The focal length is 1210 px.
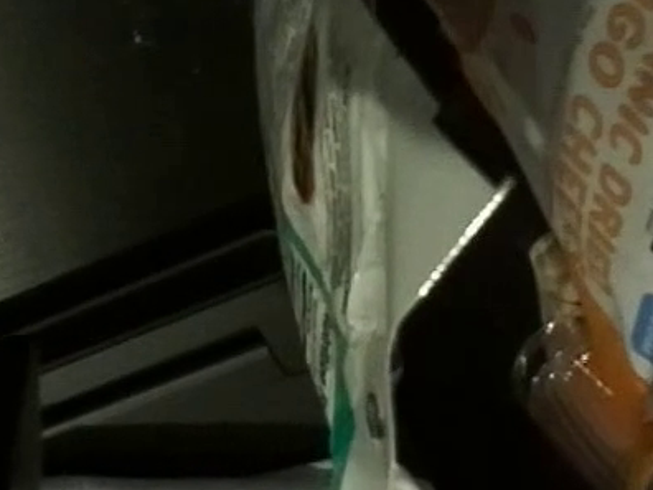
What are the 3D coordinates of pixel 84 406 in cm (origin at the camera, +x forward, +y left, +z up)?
(45.9, 9.3, -6.2)

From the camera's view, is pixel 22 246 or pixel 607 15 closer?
pixel 607 15

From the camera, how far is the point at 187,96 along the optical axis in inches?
15.76

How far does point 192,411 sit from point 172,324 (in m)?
0.05

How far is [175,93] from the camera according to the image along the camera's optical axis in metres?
0.40

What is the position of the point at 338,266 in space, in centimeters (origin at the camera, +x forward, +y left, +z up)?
(24.3, -0.2, -0.4)

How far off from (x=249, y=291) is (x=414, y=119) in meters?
0.24

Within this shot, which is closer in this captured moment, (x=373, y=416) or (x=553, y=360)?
(x=373, y=416)

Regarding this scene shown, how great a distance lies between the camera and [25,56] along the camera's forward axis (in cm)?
37.8

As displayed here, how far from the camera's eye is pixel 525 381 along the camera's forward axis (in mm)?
445

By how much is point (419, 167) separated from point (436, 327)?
292 millimetres

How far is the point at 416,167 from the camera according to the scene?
0.20 meters

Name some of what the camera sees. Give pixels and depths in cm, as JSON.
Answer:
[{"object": "mango pouch", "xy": [624, 68], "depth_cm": 26.1}]

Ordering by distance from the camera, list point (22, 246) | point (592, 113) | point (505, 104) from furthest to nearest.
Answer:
point (22, 246)
point (505, 104)
point (592, 113)

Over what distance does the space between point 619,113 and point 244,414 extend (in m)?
0.25

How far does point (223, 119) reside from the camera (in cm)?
40.9

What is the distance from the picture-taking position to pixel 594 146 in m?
0.28

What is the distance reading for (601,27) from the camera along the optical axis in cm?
26.7
